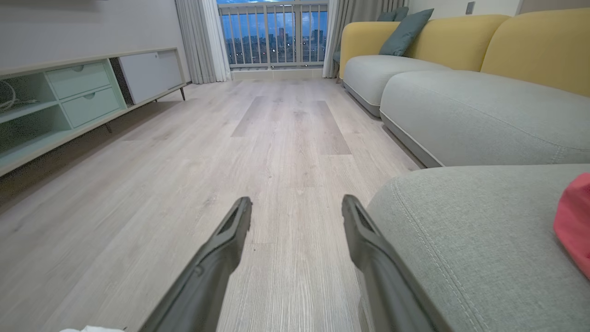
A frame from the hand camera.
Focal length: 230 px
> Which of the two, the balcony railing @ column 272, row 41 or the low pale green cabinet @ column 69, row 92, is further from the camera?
The balcony railing.
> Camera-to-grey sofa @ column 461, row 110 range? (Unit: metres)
0.80 m.
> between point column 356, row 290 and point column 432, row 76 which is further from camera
Point column 432, row 76.
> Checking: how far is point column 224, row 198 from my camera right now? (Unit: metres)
0.96 m.
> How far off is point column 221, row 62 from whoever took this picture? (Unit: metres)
3.33 m.
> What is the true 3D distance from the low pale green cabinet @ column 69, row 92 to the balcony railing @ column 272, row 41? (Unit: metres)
3.04 m.
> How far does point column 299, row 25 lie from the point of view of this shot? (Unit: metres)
3.54 m.
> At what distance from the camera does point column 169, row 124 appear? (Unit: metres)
1.84 m.
